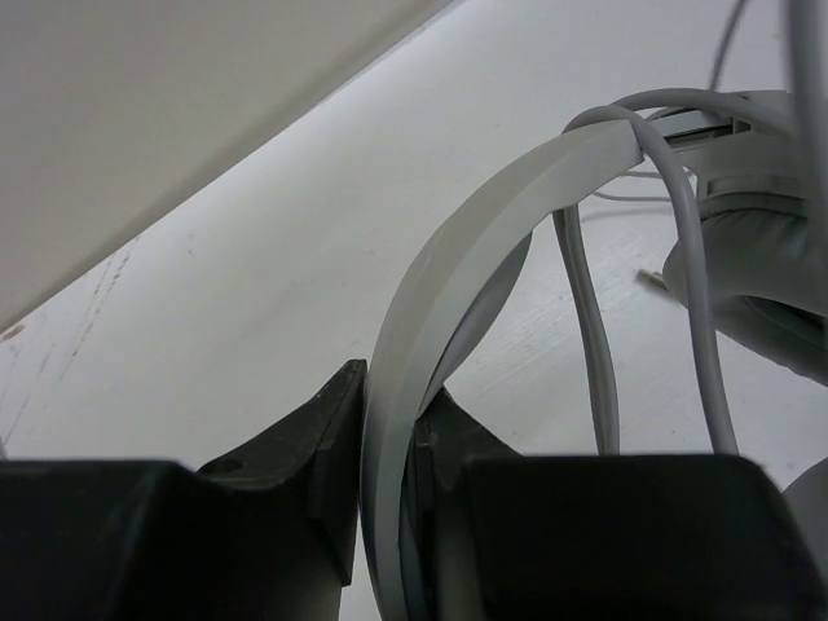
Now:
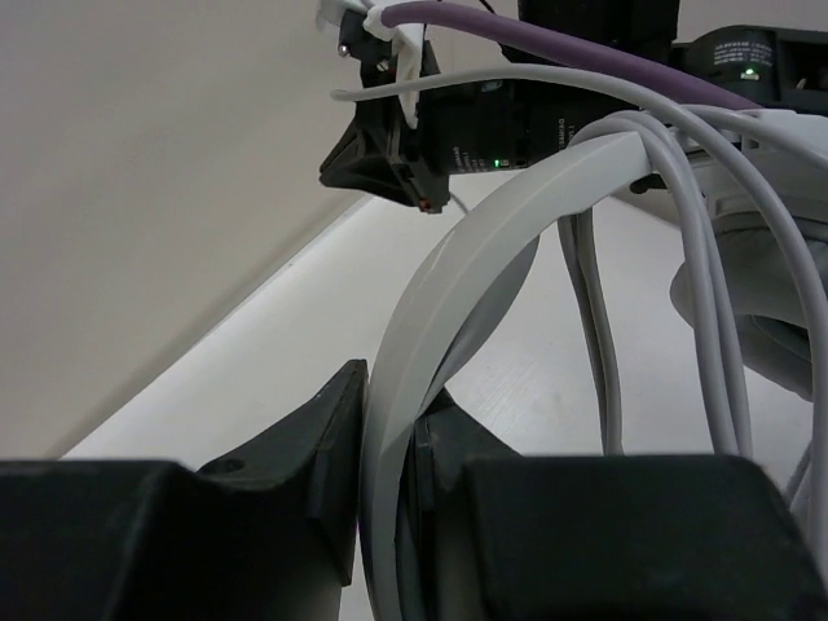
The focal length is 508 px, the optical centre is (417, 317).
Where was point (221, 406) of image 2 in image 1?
[320, 198]
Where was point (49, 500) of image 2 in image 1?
on the gripper
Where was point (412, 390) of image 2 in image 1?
moved
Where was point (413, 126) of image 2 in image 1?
out of view
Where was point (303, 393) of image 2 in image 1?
[418, 198]
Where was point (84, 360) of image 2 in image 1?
[168, 113]
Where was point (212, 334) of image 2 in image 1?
[319, 107]
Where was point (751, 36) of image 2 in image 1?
moved
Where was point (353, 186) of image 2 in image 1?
out of view
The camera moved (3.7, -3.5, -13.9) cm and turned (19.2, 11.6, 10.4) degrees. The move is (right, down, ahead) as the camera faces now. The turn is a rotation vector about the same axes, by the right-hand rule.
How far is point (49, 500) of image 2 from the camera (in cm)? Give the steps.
Same point in image 1: it moves with the camera, so can't triangulate
Depth by eye ≈ 3.2 cm
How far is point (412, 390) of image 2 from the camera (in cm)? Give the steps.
Same point in image 1: it moved, so can't triangulate
Depth by eye ≈ 9.6 cm
